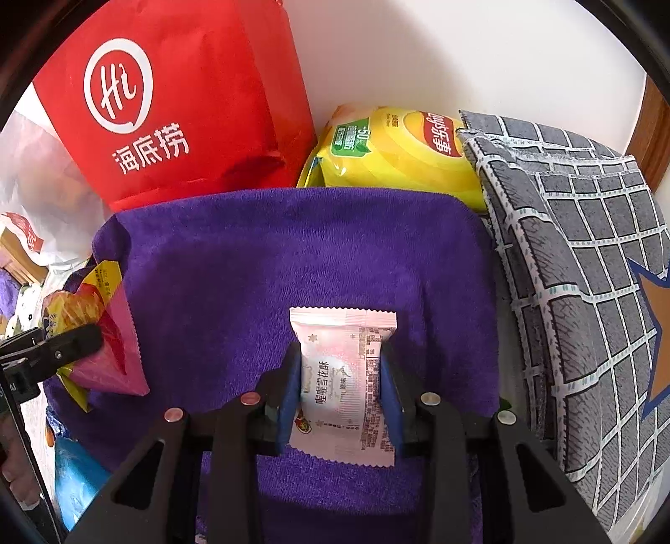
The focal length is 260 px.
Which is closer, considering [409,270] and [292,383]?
[292,383]

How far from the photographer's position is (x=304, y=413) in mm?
103

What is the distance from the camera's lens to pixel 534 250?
0.095m

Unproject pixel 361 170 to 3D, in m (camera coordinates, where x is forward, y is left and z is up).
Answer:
(0.165, -0.014, 0.079)

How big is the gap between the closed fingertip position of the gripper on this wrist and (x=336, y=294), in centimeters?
4.0

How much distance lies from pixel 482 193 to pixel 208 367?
0.224 m

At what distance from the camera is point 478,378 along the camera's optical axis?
0.300ft

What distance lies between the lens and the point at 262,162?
0.155 meters

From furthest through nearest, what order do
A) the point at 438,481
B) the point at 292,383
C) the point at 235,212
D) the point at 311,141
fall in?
the point at 311,141 → the point at 235,212 → the point at 292,383 → the point at 438,481

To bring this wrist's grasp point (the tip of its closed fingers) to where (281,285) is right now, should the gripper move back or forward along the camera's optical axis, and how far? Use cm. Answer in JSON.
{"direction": "forward", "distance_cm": 3.4}

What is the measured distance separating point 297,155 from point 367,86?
116mm

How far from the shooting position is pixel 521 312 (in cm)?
12.7

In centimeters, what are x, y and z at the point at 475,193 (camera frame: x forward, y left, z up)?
(16.4, -10.0, 6.8)

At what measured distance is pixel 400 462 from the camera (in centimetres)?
10.1

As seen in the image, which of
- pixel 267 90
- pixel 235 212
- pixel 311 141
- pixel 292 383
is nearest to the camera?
pixel 292 383

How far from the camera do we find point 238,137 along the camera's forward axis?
0.441 feet

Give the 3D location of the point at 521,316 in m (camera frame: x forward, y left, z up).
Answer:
(0.127, -0.109, -0.019)

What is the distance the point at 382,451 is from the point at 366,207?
139mm

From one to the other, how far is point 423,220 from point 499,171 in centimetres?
5.7

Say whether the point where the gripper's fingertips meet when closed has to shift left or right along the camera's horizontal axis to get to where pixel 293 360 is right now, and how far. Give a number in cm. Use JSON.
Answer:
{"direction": "left", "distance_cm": 2.1}

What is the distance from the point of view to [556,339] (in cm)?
7.9

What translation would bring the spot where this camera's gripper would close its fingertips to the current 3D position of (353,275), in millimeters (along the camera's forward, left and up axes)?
(31, -7, 42)

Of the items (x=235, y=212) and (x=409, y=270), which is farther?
(x=235, y=212)

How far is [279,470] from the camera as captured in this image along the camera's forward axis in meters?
0.105

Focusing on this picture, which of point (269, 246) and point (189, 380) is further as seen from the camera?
point (269, 246)

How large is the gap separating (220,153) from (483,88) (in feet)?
0.837

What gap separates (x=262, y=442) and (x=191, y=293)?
14.2 cm
